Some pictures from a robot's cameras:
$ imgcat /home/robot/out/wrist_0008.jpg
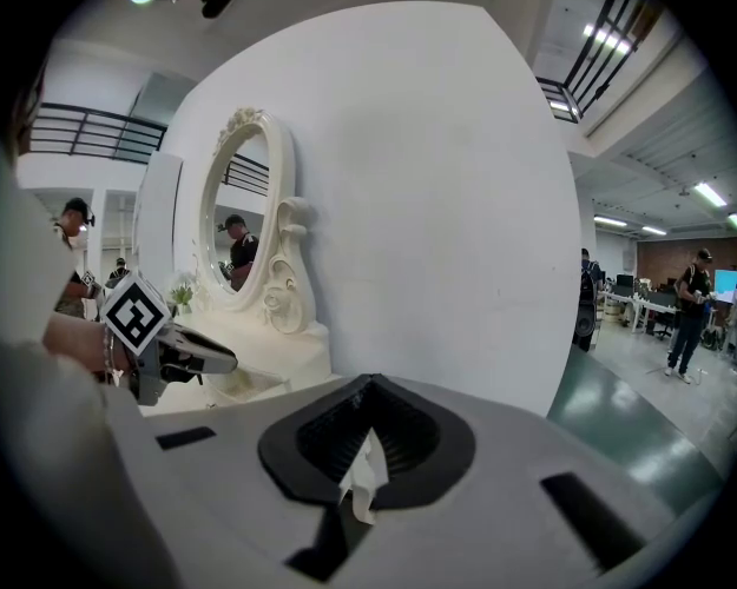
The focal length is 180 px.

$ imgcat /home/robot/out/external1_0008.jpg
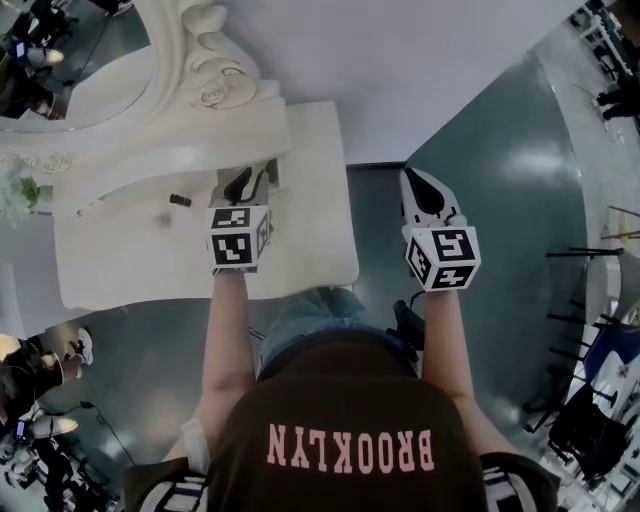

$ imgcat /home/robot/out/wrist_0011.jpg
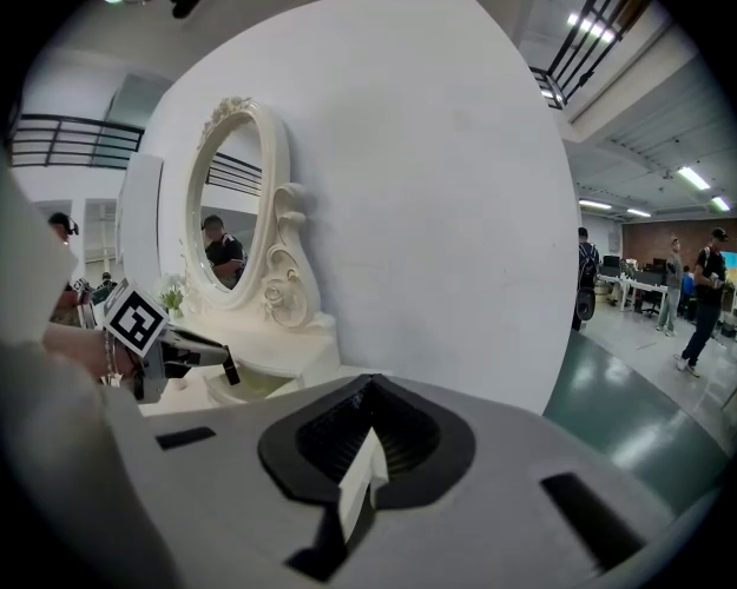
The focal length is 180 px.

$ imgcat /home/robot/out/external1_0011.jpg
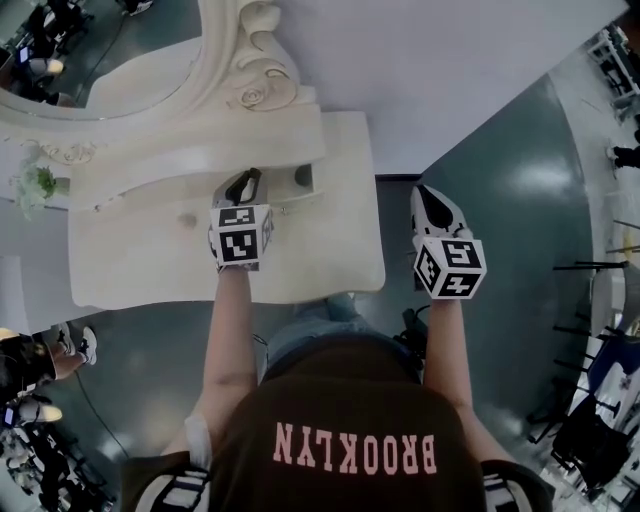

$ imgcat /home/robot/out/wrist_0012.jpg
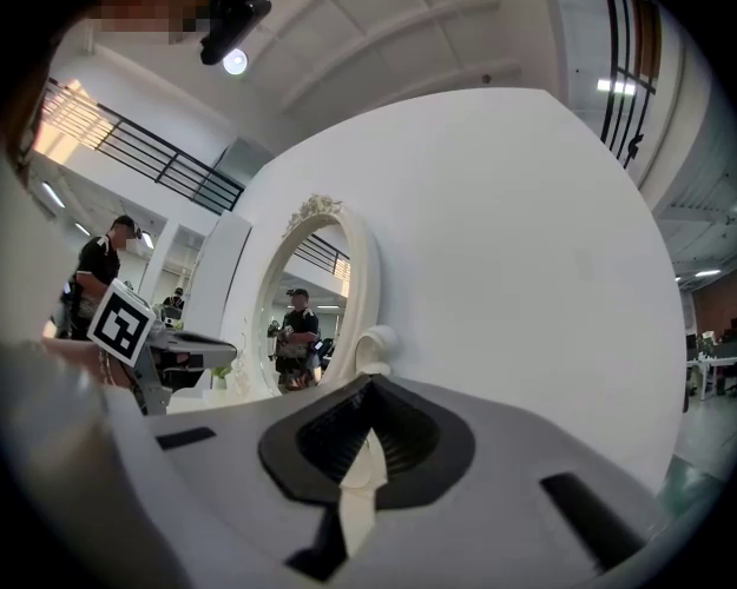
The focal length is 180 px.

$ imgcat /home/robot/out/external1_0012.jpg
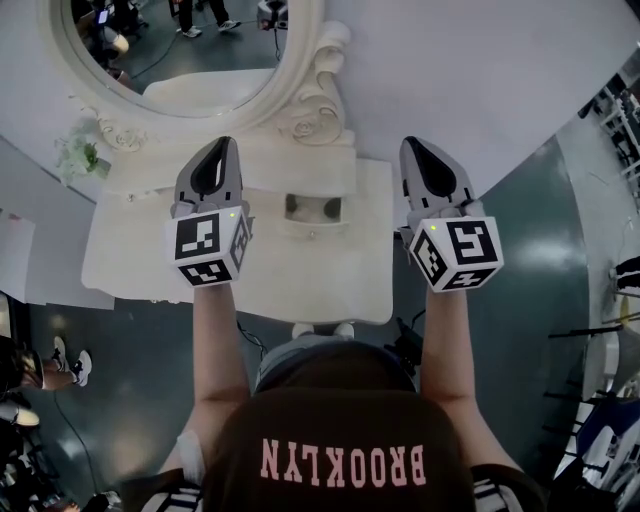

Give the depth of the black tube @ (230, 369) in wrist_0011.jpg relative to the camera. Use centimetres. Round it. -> roughly 26 cm
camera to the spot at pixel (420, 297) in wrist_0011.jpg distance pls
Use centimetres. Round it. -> roughly 35 cm
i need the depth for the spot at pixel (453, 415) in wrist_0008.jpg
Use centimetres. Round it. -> roughly 6 cm
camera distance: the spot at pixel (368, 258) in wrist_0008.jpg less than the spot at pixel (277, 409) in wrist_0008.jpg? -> no
